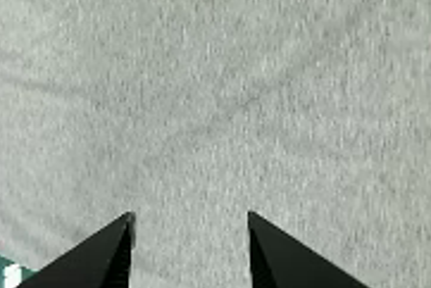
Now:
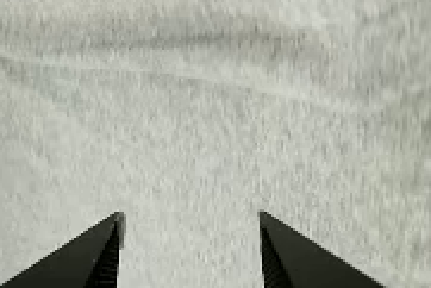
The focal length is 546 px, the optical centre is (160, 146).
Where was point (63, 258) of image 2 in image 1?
on the gripper
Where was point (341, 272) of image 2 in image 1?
on the gripper
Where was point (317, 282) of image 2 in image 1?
on the gripper
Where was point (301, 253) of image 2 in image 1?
on the gripper
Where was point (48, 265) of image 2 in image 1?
on the gripper
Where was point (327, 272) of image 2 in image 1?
on the gripper
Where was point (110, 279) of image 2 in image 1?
on the gripper
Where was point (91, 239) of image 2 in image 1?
on the gripper
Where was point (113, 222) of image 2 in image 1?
on the gripper
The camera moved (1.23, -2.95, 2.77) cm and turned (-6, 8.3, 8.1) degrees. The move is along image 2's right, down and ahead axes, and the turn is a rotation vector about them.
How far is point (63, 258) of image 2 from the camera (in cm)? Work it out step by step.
Match in image 1: it moves with the camera, so can't triangulate
Depth by eye: about 13.2 cm
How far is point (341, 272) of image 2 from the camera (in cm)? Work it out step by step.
Match in image 1: it moves with the camera, so can't triangulate
Depth by eye: about 12.1 cm
